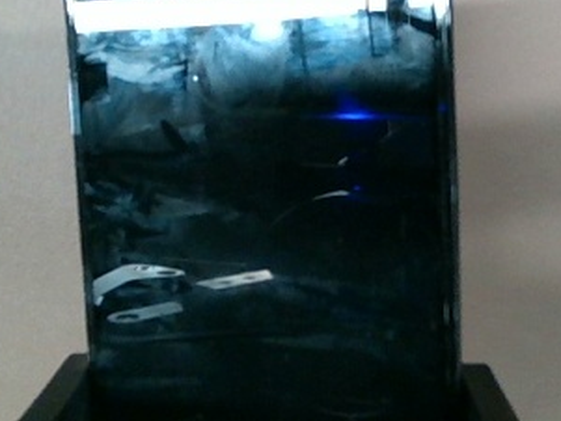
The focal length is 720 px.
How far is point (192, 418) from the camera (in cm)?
14.2
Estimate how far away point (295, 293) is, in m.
0.138
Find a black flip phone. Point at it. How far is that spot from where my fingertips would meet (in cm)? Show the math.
Where the fingertips would meet: pixel (287, 388), depth ≈ 16.4 cm
Black flip phone: pixel (265, 71), depth ≈ 13.5 cm
Ahead = object depth - fingertip depth = 13.5 - 16.4 = -2.9 cm
Right of the fingertips ≈ -0.2 cm
Down from the fingertips ≈ -7.0 cm
Straight-line distance = sqrt(ahead^2 + right^2 + down^2) = sqrt((-2.9)^2 + (-0.2)^2 + (-7.0)^2) = 7.6 cm
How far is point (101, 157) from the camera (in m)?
0.139
